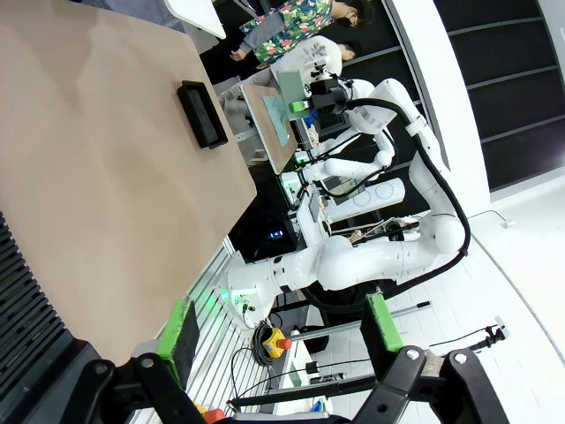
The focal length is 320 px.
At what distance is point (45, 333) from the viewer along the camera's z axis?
245 mm

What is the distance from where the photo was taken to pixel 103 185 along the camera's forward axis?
42.7 centimetres

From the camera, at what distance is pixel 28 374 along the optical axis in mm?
206

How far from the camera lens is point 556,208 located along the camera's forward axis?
3407 millimetres

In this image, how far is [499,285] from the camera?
2.846 meters

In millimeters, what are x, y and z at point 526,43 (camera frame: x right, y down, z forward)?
(3862, -2734, 3420)

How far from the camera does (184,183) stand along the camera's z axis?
652 mm

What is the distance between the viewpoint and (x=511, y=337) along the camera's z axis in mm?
2210

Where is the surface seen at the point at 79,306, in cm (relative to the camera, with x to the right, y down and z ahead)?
(-24.4, 10.9, 32.4)

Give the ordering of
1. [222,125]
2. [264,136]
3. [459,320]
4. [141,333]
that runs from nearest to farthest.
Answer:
[141,333] < [222,125] < [264,136] < [459,320]

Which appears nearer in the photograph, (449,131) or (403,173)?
(449,131)

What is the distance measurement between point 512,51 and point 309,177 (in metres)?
4.367

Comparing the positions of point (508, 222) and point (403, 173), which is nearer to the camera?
point (508, 222)

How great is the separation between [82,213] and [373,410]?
0.421 meters

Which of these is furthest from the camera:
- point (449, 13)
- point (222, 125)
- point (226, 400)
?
point (449, 13)

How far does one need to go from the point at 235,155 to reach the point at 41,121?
0.677 metres

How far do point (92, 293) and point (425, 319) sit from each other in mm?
3312

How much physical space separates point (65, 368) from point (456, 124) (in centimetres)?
501.6

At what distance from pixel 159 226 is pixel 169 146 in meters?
0.198

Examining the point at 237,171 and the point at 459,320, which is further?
the point at 459,320

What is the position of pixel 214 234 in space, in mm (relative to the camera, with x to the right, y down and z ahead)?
(-153, 39, 712)

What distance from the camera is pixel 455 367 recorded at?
0.298ft

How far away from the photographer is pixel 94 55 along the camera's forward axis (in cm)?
45.7
